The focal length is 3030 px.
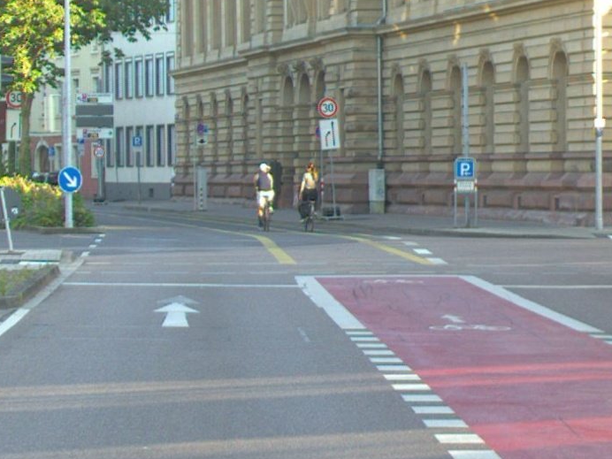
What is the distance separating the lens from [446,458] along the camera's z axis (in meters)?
15.4

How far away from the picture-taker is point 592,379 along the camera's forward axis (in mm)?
20795

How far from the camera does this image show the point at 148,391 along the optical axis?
19.4 meters

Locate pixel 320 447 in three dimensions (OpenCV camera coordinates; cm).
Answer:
(8, 114, 1592)

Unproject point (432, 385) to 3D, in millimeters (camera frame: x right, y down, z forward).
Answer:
(849, 1031, 20207)

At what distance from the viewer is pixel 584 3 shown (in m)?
75.5

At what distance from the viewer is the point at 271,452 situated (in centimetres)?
1564

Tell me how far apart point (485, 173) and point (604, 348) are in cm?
5010

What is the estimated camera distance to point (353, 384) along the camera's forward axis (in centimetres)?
2038

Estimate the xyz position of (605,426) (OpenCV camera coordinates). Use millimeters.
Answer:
(1720, 1122, 17372)

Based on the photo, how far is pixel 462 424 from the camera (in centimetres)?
1729

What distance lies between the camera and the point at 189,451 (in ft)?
51.2

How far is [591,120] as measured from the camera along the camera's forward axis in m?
76.1

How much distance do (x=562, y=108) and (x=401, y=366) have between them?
55.8 meters
